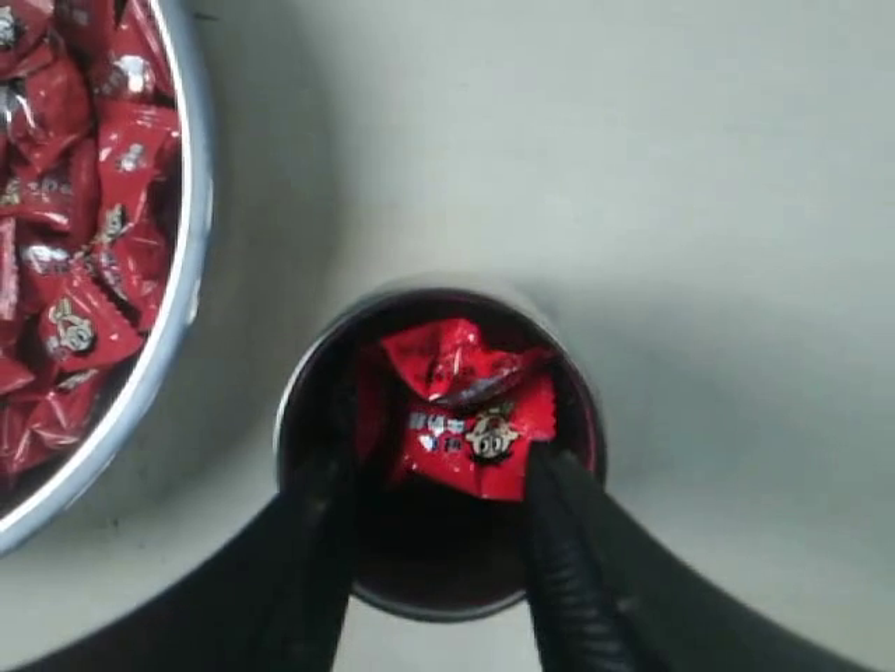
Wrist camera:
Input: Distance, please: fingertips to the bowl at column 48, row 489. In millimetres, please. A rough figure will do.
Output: 118 millimeters.
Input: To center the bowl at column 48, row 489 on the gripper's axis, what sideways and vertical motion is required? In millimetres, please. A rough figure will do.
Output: 101 millimeters left, then 34 millimeters down.
